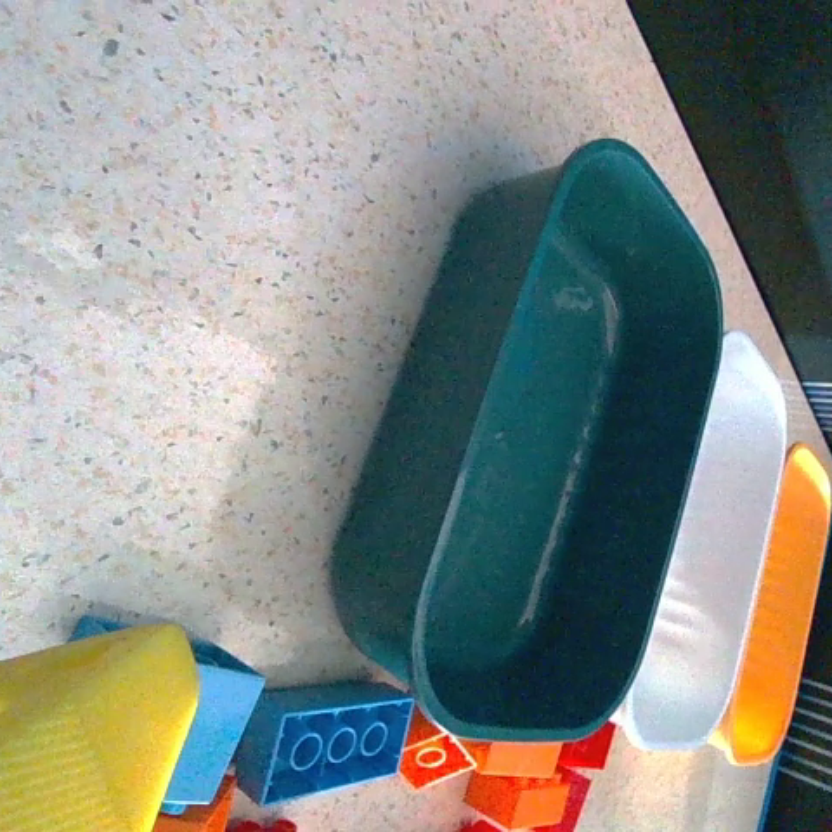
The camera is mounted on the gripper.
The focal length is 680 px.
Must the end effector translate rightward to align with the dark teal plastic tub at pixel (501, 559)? nope
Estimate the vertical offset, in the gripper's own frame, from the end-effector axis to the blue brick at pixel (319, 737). 14.0cm down
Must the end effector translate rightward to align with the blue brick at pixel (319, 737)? nope
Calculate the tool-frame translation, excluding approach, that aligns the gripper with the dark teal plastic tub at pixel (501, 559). 1.1cm to the left, 14.5cm down
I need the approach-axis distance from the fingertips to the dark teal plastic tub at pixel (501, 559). 20.1cm
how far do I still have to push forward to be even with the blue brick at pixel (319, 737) 9.3cm
